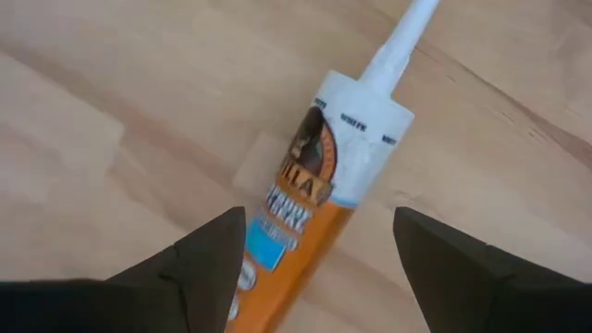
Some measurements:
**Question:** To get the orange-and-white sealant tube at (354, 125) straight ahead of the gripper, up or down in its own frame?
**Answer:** up

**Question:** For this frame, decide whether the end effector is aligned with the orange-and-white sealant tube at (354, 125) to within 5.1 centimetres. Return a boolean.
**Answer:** true

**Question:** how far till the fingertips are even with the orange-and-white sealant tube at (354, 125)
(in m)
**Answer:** approx. 0.030 metres

